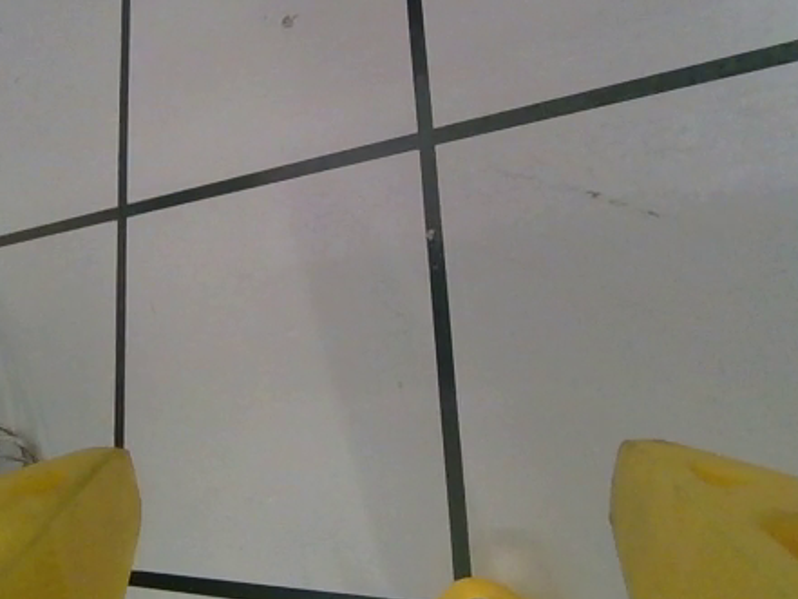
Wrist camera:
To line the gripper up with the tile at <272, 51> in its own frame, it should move 2.5 cm to the left and 2.7 cm up.
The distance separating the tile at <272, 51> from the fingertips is 12.9 cm.
